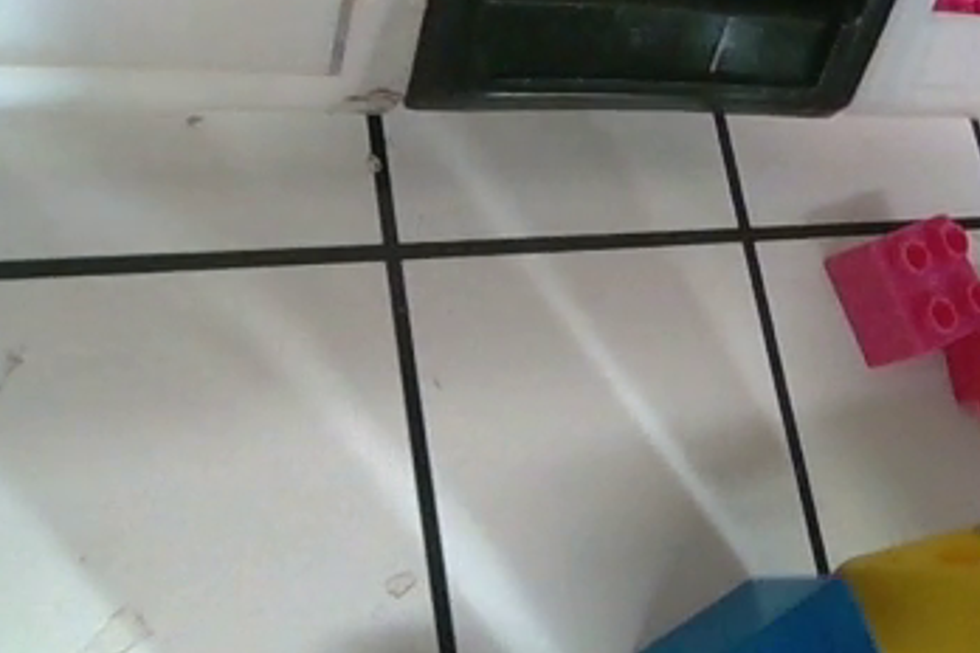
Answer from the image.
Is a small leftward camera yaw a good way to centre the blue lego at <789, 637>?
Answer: no
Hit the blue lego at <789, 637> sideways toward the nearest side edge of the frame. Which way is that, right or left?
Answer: right
